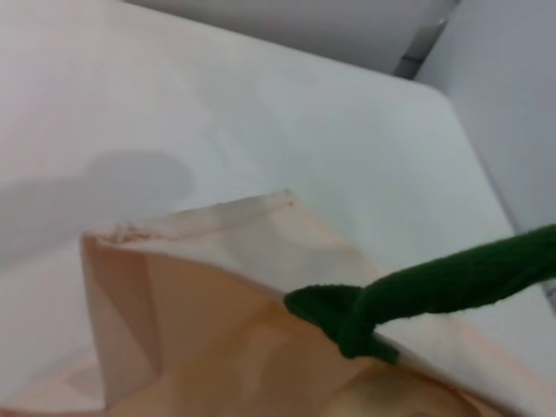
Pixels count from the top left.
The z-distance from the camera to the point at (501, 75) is 57 cm.
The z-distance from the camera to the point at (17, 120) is 38 cm.
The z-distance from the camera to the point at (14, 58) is 43 cm.
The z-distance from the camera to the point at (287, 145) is 47 cm.
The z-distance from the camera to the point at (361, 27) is 65 cm.
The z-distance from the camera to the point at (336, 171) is 46 cm.
